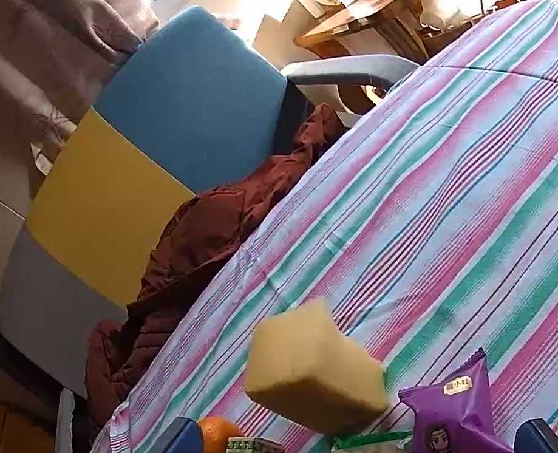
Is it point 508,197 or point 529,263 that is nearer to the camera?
point 529,263

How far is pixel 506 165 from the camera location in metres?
0.245

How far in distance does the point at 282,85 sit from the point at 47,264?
2.596 feet

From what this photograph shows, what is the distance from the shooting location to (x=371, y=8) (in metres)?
0.765

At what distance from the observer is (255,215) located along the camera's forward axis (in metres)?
0.480

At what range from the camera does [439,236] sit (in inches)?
9.70

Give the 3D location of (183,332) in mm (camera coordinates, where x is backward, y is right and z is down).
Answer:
(-455, -126, 128)

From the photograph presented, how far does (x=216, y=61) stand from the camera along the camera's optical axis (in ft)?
2.939

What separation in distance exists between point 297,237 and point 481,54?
309 millimetres

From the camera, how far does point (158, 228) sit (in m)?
0.946

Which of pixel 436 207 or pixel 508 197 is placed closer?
pixel 508 197

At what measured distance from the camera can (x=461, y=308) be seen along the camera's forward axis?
7.93 inches

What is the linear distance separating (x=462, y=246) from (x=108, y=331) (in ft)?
2.147

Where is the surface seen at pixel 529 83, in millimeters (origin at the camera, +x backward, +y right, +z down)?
(-281, 223, -153)

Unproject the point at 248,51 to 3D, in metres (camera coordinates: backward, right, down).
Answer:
(-0.902, -0.098, -0.460)

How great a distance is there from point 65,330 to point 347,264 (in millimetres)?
996

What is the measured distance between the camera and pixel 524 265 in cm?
18.7

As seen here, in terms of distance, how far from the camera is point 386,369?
0.215m

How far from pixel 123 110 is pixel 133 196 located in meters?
0.227

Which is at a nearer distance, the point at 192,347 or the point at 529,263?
the point at 529,263

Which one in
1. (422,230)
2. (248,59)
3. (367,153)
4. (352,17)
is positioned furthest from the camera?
(248,59)

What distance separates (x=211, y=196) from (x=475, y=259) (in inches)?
17.29

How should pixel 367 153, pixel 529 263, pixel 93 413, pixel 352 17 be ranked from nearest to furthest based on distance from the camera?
pixel 529 263 < pixel 367 153 < pixel 93 413 < pixel 352 17
